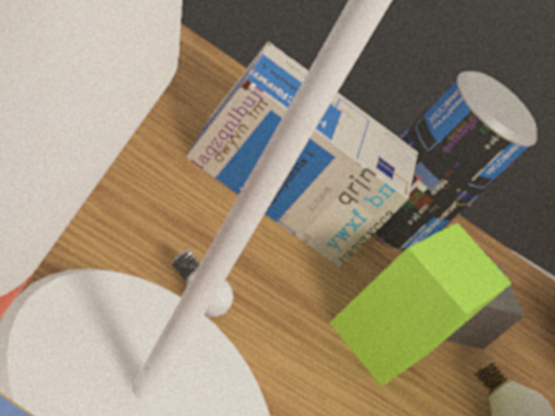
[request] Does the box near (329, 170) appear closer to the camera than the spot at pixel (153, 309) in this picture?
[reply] No
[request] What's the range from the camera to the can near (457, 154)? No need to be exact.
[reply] From the lens, the can near (457, 154) is about 68 cm away.
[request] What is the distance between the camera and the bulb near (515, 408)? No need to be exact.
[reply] The z-distance from the camera to the bulb near (515, 408) is 64 cm.
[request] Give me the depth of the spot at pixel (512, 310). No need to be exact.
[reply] In this image, the depth of the spot at pixel (512, 310) is roughly 69 cm.
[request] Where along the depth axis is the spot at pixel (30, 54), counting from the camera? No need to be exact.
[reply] The spot at pixel (30, 54) is at a depth of 22 cm.
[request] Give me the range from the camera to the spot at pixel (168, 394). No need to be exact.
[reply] From where the picture was taken, the spot at pixel (168, 394) is about 49 cm away.
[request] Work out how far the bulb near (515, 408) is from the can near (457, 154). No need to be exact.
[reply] The direct distance between the bulb near (515, 408) and the can near (457, 154) works out to 16 cm.
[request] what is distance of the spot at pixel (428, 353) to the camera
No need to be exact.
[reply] Along the camera's viewing axis, the spot at pixel (428, 353) is 67 cm out.
